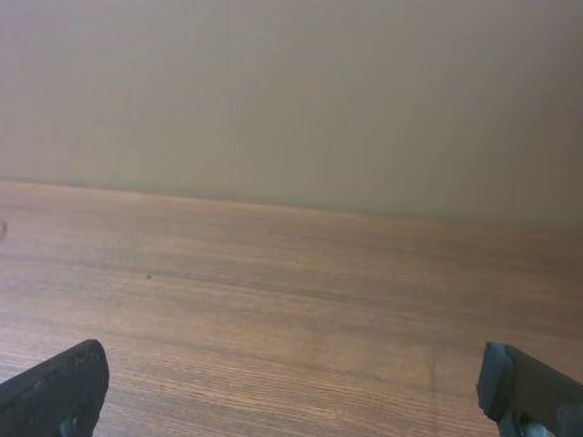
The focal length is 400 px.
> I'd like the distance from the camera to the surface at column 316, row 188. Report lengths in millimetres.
635 millimetres
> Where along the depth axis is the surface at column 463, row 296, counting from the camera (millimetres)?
430 millimetres
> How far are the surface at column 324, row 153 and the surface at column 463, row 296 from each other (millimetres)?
293 millimetres
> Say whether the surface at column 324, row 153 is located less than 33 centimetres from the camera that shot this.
No
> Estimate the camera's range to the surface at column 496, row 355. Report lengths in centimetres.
8.9 centimetres
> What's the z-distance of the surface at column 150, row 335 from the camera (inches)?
14.6 inches
